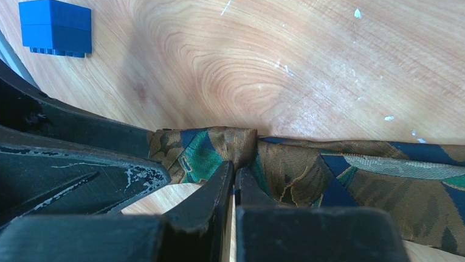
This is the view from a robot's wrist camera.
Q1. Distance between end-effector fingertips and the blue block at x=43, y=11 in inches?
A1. 8.3 inches

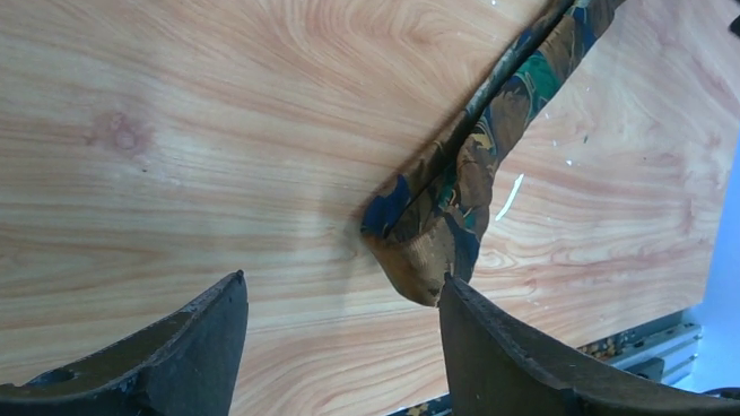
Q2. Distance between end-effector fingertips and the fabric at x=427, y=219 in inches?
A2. 2.1 inches

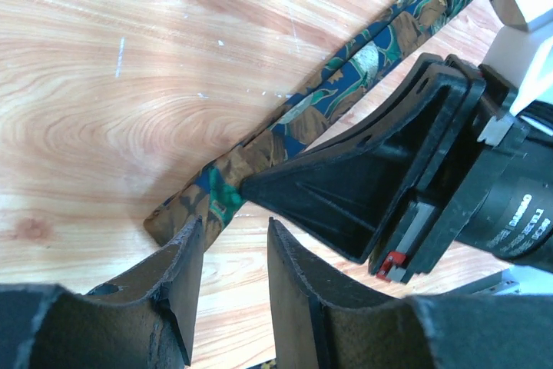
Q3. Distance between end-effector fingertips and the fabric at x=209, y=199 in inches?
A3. 2.1 inches

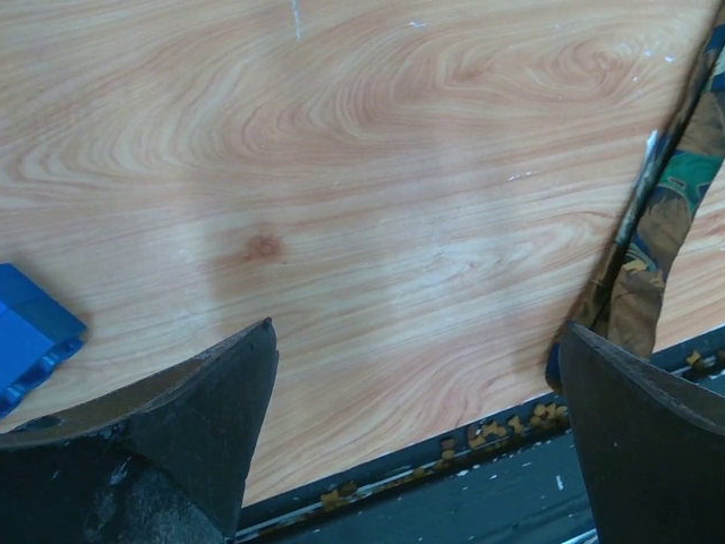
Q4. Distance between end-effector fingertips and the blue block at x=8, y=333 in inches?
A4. 5.7 inches

